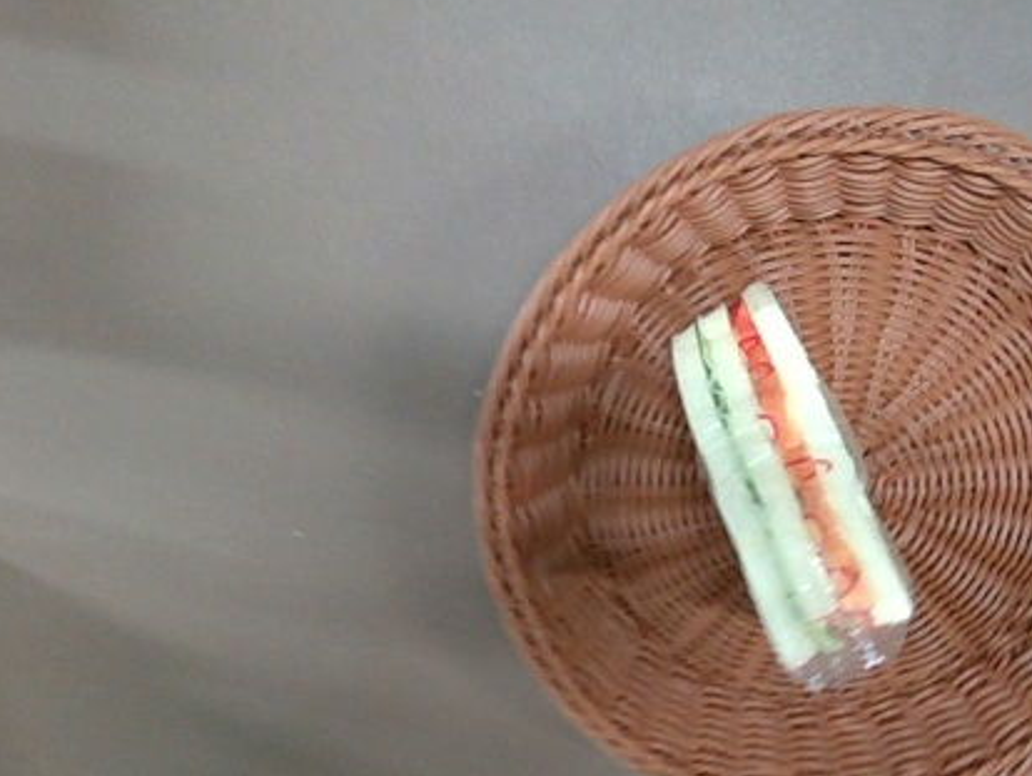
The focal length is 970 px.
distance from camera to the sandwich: 0.34 m
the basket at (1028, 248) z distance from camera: 0.37 m
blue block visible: no
